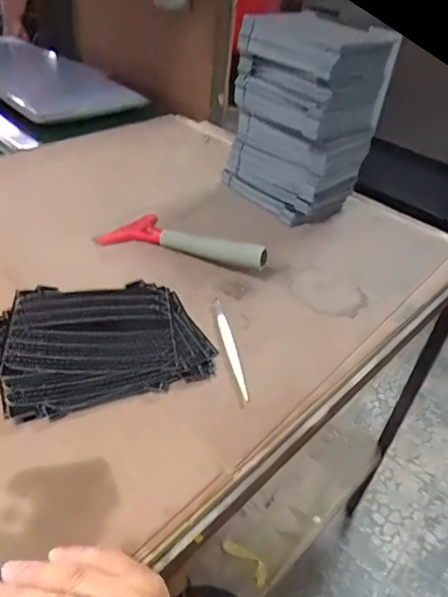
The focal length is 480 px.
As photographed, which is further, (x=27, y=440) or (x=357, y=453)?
(x=357, y=453)

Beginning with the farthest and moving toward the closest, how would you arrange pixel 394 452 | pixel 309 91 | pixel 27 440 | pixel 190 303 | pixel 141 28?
pixel 394 452
pixel 141 28
pixel 309 91
pixel 190 303
pixel 27 440

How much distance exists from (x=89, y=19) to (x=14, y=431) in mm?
1189

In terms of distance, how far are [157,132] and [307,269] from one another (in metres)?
0.507

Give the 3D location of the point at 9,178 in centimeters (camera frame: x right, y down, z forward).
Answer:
(-32.5, -18.2, 72.5)

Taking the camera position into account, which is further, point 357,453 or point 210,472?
point 357,453

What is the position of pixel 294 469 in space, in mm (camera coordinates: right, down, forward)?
(143, 348, 972)

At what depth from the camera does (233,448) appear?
399 millimetres

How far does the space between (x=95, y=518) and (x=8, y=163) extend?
628 mm

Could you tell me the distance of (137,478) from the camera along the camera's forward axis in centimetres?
36.5

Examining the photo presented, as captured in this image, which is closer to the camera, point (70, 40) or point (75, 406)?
point (75, 406)

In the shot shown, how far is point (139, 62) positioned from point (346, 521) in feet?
3.942

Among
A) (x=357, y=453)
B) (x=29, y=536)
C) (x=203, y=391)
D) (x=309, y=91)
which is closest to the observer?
(x=29, y=536)

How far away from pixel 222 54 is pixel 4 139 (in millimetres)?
474

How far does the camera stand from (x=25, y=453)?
14.40 inches

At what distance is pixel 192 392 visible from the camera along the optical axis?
0.439 m

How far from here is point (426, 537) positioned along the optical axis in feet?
3.601

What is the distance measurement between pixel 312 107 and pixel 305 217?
0.146 meters

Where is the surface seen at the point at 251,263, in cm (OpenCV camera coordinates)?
(3.3, -4.2, 57.2)

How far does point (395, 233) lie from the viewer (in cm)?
72.7

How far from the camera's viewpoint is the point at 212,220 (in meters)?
0.690

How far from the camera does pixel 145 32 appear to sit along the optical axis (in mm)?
1111

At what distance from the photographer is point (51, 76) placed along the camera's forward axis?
1363 millimetres
